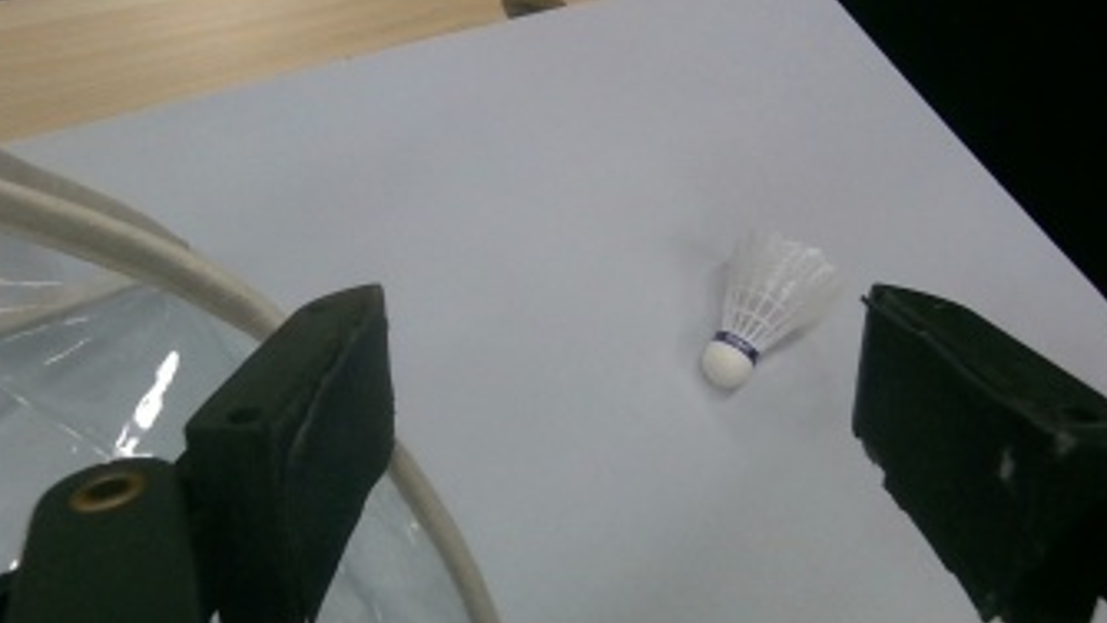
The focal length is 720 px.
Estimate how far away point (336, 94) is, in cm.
37.8
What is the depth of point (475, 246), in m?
0.364
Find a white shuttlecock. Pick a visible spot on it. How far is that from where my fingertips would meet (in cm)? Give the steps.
Where the fingertips would meet: at (619, 329), depth ≈ 11.2 cm
White shuttlecock: at (783, 283), depth ≈ 36.2 cm
Forward = object depth - fingertip depth = 36.2 - 11.2 = 25.0 cm
Right of the fingertips ≈ 10.7 cm
Down from the fingertips ≈ -0.8 cm
Straight-line distance = √(forward² + right² + down²) = √(25.0² + 10.7² + (-0.8)²) = 27.2 cm
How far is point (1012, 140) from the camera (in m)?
0.745
